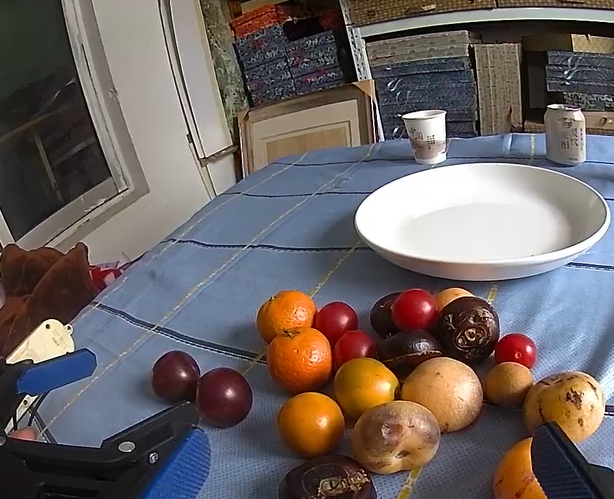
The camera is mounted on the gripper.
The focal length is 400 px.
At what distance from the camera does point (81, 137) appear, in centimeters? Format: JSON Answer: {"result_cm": 131.9}
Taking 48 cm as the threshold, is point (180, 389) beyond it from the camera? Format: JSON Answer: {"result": false}
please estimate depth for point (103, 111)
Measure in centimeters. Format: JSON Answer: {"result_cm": 135.0}
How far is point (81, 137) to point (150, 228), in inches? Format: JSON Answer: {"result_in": 18.7}
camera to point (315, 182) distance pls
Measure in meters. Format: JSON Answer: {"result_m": 0.675}
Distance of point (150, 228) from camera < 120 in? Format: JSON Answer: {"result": true}
